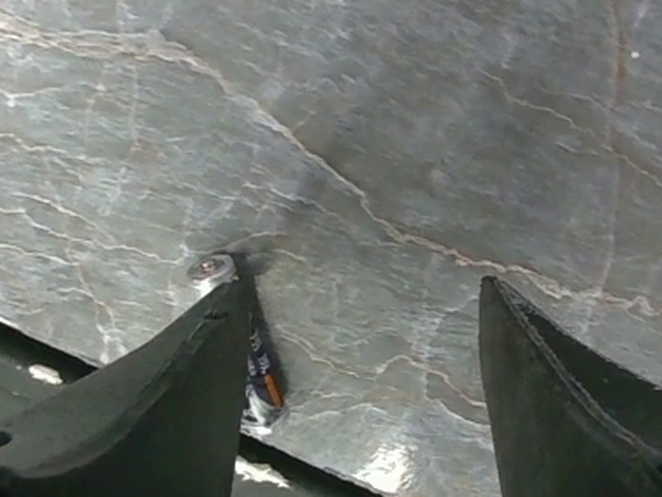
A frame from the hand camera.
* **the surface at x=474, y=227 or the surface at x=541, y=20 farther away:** surface at x=474, y=227
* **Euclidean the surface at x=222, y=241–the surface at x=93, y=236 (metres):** 0.026
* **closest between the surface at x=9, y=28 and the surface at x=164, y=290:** surface at x=9, y=28
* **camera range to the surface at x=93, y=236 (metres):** 0.160
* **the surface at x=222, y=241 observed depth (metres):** 0.160
